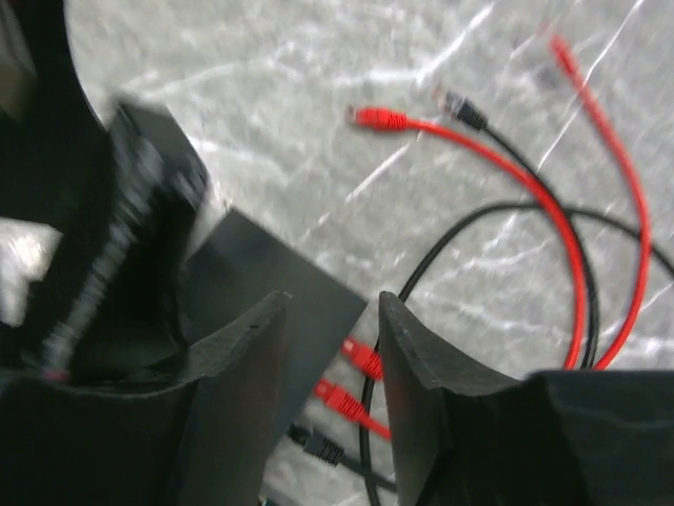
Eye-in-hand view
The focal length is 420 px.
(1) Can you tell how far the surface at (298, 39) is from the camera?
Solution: 294 millimetres.
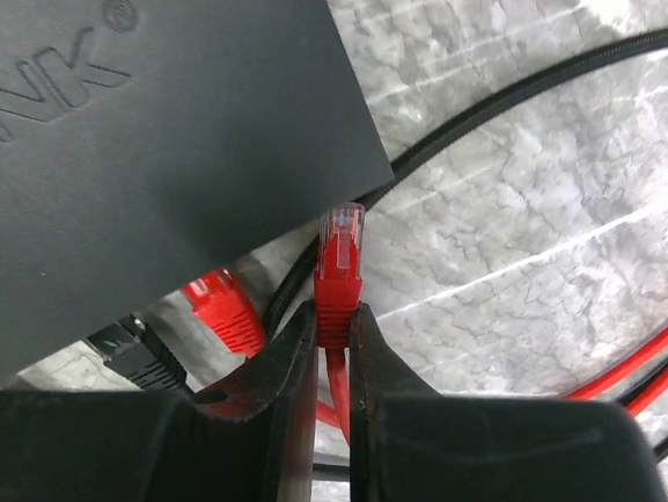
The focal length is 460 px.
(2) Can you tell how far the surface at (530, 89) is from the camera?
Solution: 131 millimetres.
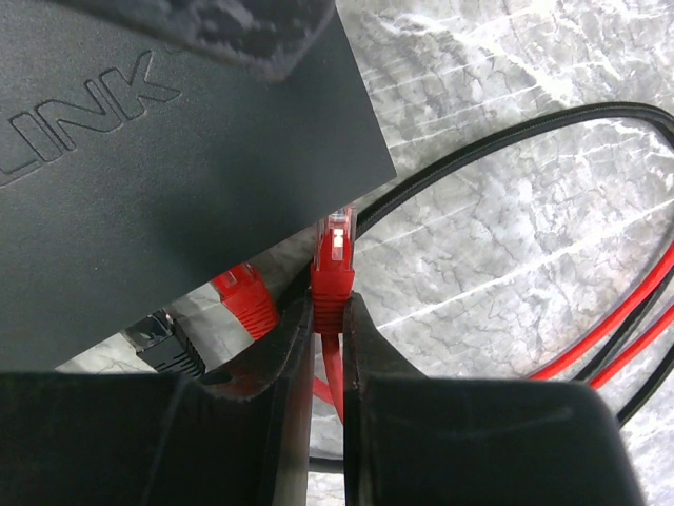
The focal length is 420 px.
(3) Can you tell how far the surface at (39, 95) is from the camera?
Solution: 83 millimetres.
